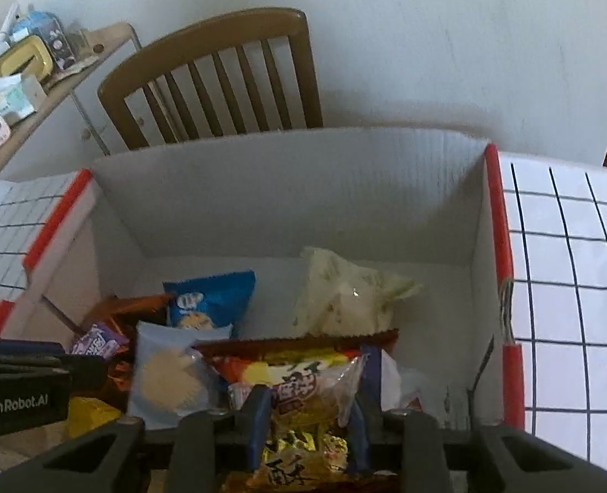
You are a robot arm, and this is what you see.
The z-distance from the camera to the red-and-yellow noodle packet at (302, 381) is 17.9 cm.
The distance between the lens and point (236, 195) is 27.6 cm.
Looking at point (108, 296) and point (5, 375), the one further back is point (108, 296).
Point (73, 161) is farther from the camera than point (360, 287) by 54.4 cm.
